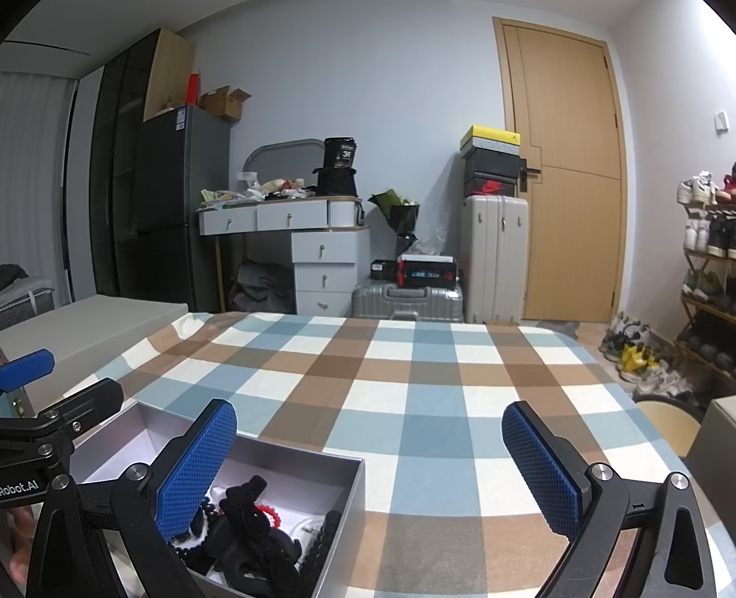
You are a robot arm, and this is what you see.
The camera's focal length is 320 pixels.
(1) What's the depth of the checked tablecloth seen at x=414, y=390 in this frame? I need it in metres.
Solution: 0.341 m
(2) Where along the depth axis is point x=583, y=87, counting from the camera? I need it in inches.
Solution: 56.1 in
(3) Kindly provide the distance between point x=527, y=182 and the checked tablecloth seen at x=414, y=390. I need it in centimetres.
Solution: 182.7 cm
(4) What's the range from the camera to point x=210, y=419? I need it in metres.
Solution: 0.087 m
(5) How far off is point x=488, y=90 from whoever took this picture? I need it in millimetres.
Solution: 1584 mm
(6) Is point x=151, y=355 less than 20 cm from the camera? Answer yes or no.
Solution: no
